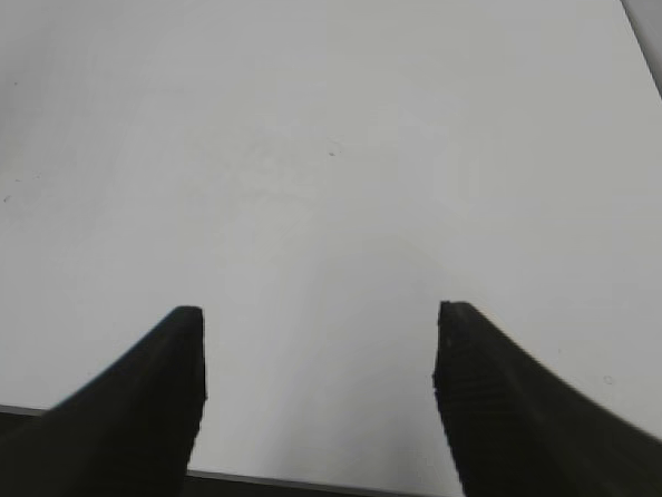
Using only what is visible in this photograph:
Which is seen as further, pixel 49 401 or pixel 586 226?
pixel 586 226

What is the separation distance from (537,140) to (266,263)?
276 mm

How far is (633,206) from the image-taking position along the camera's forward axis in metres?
0.458

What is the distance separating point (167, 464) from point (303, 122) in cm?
43.7

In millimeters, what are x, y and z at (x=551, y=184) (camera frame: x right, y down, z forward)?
(188, -55, 469)

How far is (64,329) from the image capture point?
0.374 metres

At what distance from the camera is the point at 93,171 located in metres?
0.460

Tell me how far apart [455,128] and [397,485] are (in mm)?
317

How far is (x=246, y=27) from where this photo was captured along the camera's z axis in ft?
1.938

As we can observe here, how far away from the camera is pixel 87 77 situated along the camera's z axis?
1.742ft

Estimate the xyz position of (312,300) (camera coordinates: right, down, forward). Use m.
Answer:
(-0.013, 0.037, 0.394)

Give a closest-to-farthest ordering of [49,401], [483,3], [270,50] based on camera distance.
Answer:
[49,401]
[270,50]
[483,3]

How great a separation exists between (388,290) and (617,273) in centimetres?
17.6

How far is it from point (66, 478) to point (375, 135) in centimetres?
45.8

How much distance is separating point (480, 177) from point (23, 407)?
37.9cm

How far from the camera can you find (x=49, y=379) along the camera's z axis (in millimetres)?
354

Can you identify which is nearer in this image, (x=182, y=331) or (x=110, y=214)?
(x=182, y=331)

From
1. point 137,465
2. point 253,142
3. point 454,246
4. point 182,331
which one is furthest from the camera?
point 253,142

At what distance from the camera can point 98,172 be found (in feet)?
1.507

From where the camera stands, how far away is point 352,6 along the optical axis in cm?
62.1

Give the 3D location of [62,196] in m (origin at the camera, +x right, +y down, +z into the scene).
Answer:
(-0.216, -0.042, 0.442)

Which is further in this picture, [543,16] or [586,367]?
[543,16]

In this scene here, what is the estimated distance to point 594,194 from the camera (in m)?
0.464
